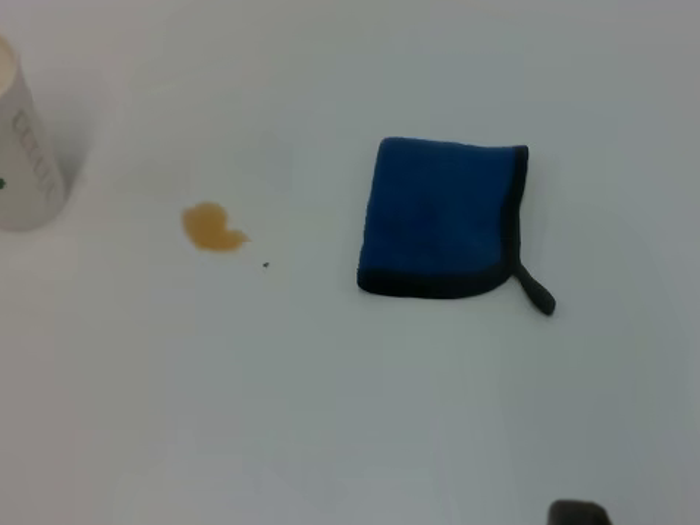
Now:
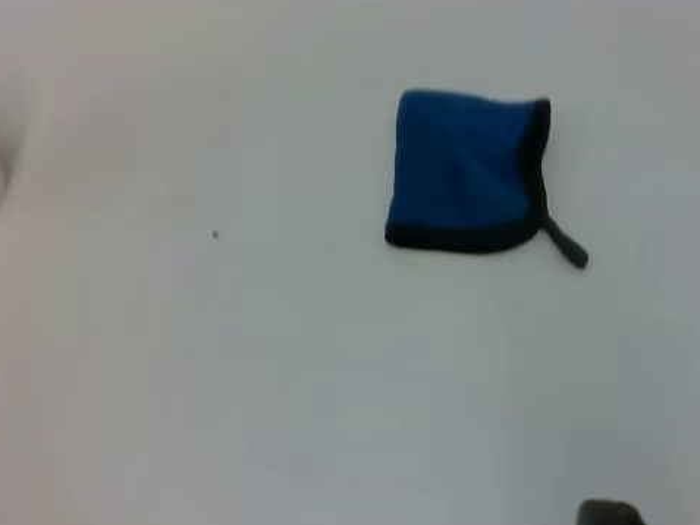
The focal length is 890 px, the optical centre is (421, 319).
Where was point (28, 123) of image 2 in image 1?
[94, 133]
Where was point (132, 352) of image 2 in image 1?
[175, 375]
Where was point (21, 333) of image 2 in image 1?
[68, 344]
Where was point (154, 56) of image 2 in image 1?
[223, 78]
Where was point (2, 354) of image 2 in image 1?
[48, 363]
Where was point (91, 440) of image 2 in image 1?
[127, 460]
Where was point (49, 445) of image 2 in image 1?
[85, 460]
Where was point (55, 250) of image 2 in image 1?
[109, 263]
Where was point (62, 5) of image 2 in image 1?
[138, 17]
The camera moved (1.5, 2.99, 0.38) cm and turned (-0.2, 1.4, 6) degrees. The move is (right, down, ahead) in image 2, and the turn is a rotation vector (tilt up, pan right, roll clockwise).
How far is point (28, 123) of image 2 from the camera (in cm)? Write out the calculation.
In image 1: (94, 133)
Lens distortion: small
Corrected for the turn = (94, 133) rotated by (0.2, -1.4, -6) degrees = (51, 165)
Shift in y = 165 - 123 = 42 px
Pixels from centre = 165 - 319 = -154 px
Depth = (focal length * move down - pixels from centre * move ahead) / shift = (890 * 2.99 - (-154) * 0.38) / 42 = (2661.1 - (-58.52)) / 42 = 2719.62 / 42 = 64.8 cm
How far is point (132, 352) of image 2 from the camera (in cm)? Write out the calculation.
In image 1: (175, 375)
Lens distortion: small
Corrected for the turn = (175, 375) rotated by (0.2, -1.4, -6) degrees = (159, 399)
Shift in y = 399 - 352 = 47 px
Pixels from centre = 399 - 319 = 80 px
Depth = (focal length * move down - pixels from centre * move ahead) / shift = (890 * 2.99 - 80 * 0.38) / 47 = (2661.1 - 30.4) / 47 = 2630.7 / 47 = 56.0 cm
